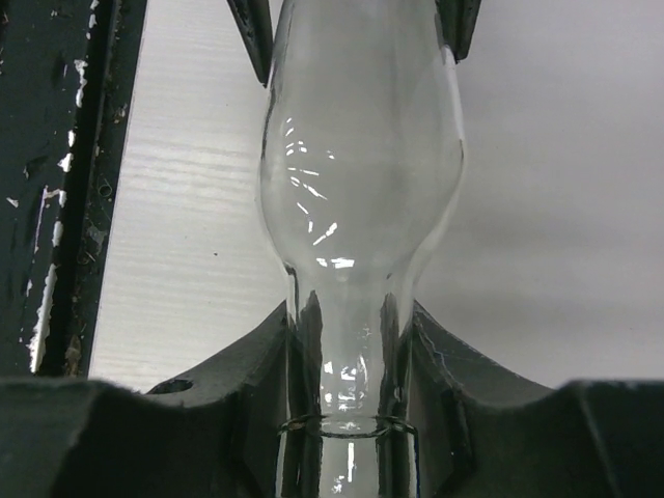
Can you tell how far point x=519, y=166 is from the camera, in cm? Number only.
22.5

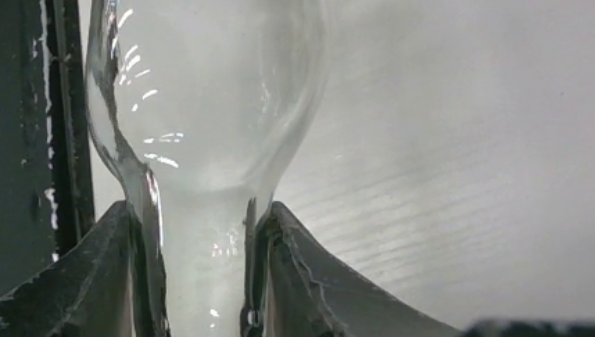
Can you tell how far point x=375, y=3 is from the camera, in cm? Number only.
28.2

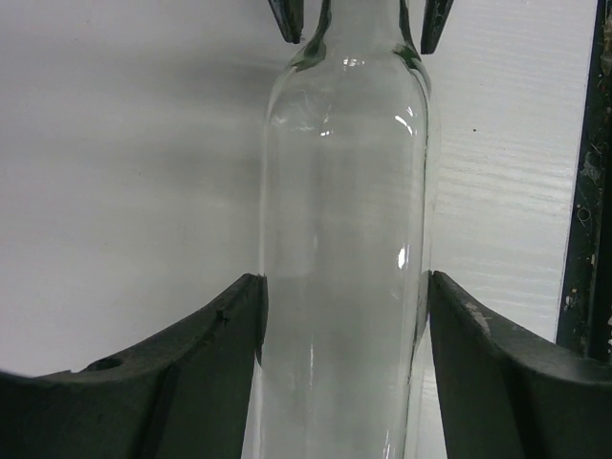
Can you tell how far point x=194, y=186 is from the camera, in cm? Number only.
20.8

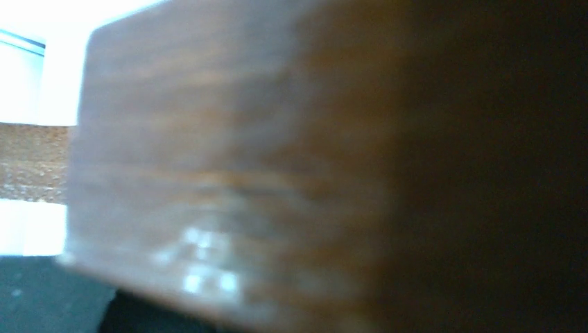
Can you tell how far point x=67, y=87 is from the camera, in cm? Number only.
51.9

